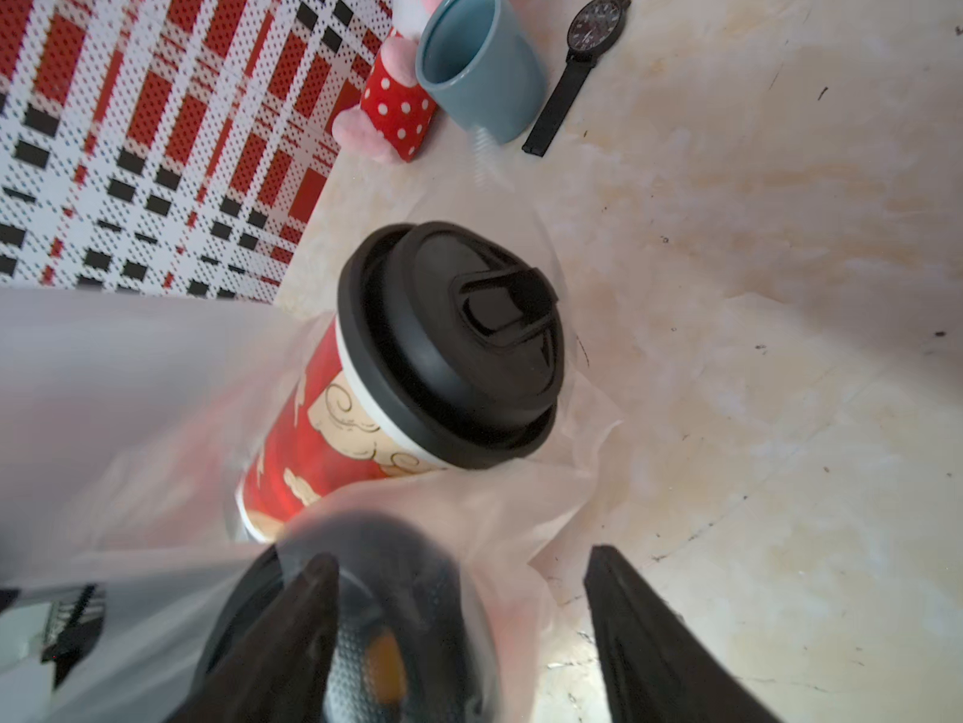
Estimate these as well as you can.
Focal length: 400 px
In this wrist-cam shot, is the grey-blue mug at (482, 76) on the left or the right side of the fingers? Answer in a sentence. The grey-blue mug at (482, 76) is positioned to the gripper's right.
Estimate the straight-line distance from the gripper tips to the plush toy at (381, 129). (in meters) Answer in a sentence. The straight-line distance between the gripper tips and the plush toy at (381, 129) is 0.354 meters.
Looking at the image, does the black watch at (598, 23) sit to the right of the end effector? yes
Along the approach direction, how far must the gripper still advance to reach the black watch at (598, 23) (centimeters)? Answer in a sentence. The fingertips would draw level with the black watch at (598, 23) after a forward move of 29.9 centimeters.
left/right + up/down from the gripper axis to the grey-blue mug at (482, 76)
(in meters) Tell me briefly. Go 0.012 meters to the right and 0.123 meters up.
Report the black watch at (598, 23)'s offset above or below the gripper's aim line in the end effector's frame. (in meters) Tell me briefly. You'd move 0.158 meters up.
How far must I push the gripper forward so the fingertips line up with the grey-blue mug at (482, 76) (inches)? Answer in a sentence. To be level with the grey-blue mug at (482, 76), the gripper must still advance 10.3 inches.
